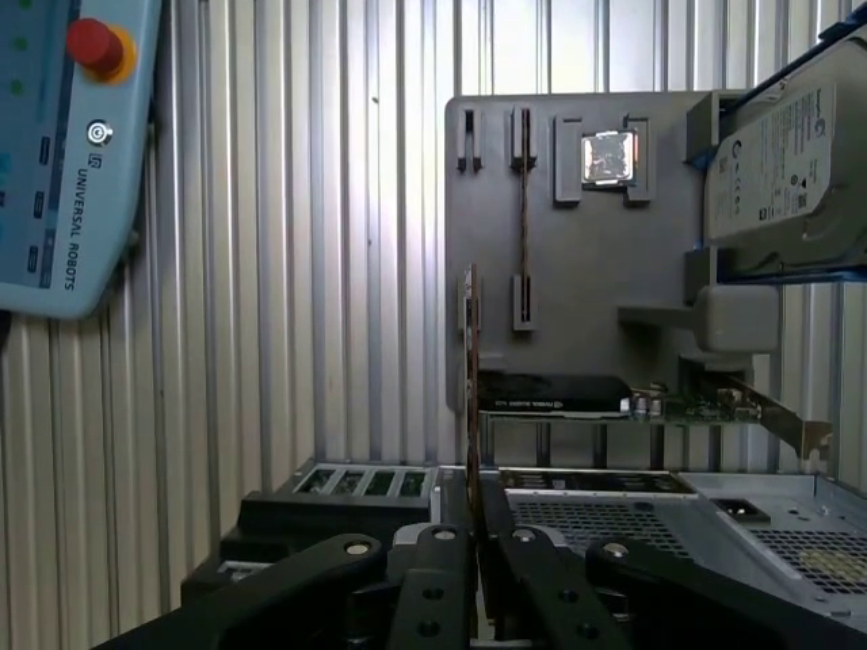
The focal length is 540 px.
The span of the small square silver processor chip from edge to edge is 3 centimetres.
